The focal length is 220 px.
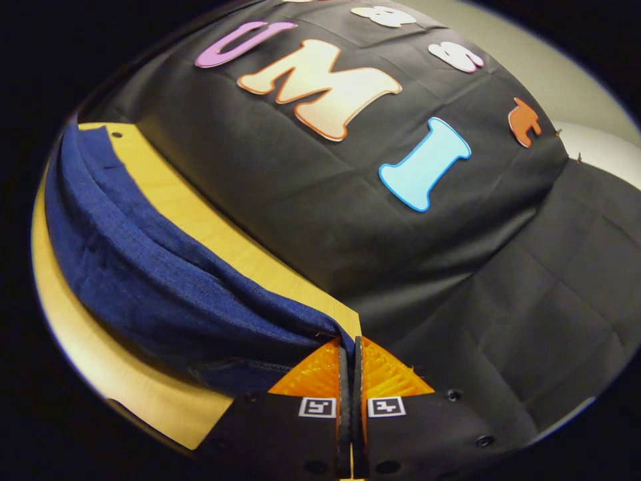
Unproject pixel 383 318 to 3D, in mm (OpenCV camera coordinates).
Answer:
(208, 303, 659)

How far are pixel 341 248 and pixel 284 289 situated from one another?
183mm

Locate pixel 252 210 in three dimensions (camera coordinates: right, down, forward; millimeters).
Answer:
(-168, -83, 495)

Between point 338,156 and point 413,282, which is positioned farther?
point 413,282

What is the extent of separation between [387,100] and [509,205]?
0.525m

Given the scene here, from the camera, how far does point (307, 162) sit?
17.35 inches

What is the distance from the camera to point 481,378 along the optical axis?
0.374m

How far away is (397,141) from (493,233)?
0.478 meters

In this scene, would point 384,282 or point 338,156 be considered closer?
point 338,156

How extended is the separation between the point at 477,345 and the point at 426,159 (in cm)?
65.2

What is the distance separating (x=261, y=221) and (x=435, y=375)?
2.519 feet

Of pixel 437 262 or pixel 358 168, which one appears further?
pixel 437 262

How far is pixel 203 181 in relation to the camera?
0.460 meters

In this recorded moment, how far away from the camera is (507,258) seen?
52.6 centimetres

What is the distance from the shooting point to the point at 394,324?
66.9cm

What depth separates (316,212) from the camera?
0.494 meters

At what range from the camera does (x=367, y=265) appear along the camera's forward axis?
0.572 m

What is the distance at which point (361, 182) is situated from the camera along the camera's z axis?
46.2cm

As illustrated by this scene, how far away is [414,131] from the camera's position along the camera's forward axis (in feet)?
1.327

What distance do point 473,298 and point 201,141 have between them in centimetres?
96.7

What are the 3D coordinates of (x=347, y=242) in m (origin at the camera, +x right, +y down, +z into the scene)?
(0.067, 0.007, 0.530)
